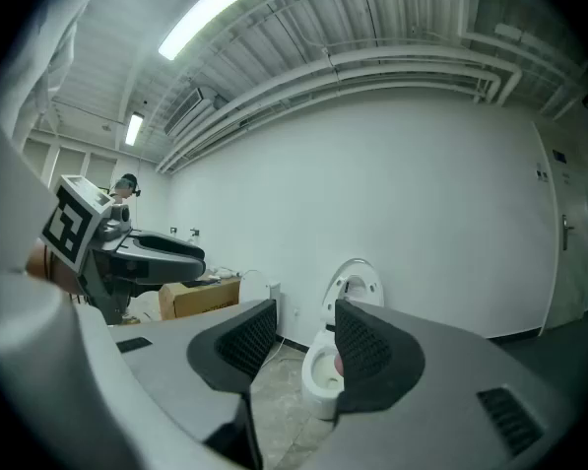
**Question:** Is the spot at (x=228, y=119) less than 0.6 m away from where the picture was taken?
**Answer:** no

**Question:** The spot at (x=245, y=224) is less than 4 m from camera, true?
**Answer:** yes

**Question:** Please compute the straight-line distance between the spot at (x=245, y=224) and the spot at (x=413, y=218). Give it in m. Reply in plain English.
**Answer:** I'd say 1.66 m.

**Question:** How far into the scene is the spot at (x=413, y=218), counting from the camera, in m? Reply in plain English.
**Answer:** Around 0.91 m.

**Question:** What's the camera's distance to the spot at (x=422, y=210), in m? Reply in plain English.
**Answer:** It's 0.88 m away.

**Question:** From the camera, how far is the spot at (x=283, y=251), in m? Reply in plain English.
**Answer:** Around 1.44 m.

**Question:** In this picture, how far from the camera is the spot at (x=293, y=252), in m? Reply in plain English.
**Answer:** It's about 1.39 m away.

